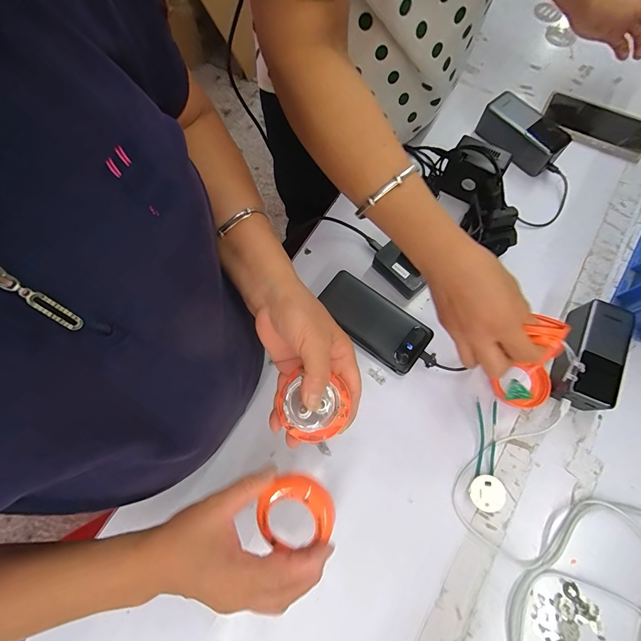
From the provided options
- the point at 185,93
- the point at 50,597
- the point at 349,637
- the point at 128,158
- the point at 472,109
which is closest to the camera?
the point at 128,158

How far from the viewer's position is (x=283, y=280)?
299mm

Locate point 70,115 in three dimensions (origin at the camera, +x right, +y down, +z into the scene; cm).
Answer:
(-12.0, -9.9, 16.4)

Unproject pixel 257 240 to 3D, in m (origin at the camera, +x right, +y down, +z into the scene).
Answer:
(-0.057, -0.072, 0.307)

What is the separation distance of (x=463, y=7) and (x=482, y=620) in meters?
0.673

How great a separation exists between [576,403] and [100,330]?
51.9 centimetres

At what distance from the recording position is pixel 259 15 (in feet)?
0.884

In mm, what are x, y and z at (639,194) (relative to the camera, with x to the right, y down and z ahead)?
(516, -204, 552)

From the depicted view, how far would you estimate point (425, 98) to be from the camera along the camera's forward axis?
457 mm

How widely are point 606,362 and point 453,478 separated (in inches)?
9.17

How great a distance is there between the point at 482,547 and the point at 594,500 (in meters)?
0.147

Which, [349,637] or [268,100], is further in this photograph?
[268,100]

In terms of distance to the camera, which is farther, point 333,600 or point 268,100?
point 268,100

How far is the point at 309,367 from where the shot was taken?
0.273 metres

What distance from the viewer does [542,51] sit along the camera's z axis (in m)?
0.653

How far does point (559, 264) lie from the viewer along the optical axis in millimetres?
504

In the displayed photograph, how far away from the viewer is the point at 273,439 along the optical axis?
45.0 cm

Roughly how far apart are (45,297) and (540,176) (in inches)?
26.29

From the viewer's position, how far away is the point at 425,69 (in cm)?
41.5

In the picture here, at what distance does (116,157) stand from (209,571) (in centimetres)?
28.5

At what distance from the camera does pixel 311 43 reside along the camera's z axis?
0.261 m

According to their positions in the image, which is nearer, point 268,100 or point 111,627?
point 111,627

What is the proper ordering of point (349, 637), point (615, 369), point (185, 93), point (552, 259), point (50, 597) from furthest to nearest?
1. point (552, 259)
2. point (615, 369)
3. point (349, 637)
4. point (185, 93)
5. point (50, 597)
